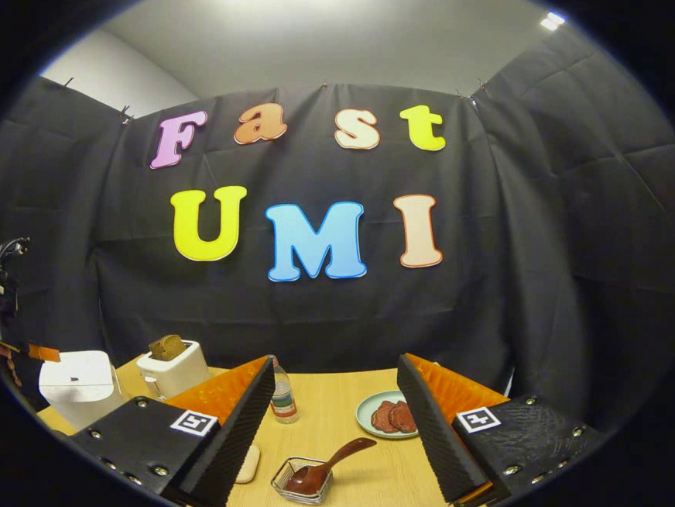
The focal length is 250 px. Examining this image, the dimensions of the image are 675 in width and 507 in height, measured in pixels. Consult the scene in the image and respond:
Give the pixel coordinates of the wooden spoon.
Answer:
(333, 463)

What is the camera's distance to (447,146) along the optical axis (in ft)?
2.88

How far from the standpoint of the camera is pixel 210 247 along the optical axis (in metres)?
0.86

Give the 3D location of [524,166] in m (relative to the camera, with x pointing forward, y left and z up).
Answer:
(0.671, -0.694, 0.366)

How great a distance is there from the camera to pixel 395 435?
14.85 inches

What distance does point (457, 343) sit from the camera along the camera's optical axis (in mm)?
819

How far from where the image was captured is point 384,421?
43.3cm

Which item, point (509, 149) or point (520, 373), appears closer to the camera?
point (520, 373)

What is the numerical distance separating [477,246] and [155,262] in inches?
50.67

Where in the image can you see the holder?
(310,498)

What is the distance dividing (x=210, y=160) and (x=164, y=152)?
26.0cm

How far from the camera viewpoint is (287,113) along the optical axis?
0.90m

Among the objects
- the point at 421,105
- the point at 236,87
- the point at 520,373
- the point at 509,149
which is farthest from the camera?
the point at 236,87

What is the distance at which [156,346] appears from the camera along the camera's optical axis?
48.9 centimetres

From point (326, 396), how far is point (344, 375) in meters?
0.13

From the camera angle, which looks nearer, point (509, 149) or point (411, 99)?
point (509, 149)

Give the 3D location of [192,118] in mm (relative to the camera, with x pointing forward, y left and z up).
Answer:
(863, 690, 731)

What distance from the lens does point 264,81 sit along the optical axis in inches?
65.76

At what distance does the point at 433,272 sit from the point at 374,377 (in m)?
0.46

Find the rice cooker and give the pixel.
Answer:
(73, 381)
